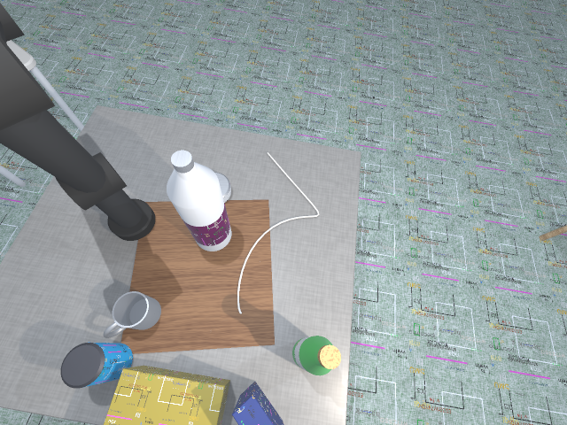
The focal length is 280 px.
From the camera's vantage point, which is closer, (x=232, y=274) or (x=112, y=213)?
(x=112, y=213)

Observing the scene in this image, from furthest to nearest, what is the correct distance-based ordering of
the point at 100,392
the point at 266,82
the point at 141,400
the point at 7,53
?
the point at 266,82, the point at 100,392, the point at 141,400, the point at 7,53

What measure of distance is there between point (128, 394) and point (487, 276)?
1.517 metres

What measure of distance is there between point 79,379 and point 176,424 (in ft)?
0.558

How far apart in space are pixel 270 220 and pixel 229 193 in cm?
12.5

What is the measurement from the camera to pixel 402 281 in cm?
131.7

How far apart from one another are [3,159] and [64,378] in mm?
1549

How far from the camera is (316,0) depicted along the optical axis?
7.312ft

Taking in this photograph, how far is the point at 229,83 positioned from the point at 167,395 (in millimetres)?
1719

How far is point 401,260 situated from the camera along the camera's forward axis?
1.359 metres

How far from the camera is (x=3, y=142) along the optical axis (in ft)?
0.947

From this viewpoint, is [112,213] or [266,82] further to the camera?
[266,82]

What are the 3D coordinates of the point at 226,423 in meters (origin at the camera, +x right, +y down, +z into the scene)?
(-0.109, 0.402, 0.540)

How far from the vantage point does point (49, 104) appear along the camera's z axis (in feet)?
0.860

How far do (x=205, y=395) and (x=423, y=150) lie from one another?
1.651 meters

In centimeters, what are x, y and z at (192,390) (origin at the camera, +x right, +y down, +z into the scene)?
(-15.3, 29.9, 47.8)

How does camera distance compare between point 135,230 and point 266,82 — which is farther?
point 266,82

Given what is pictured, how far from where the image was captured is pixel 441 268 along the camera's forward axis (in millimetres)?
1357

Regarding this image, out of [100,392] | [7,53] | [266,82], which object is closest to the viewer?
[7,53]

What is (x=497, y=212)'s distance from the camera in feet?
4.969

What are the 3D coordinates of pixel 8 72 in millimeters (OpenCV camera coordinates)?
(-219, -112, 226)

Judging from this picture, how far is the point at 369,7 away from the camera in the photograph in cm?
223.9

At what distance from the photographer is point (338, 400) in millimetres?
569
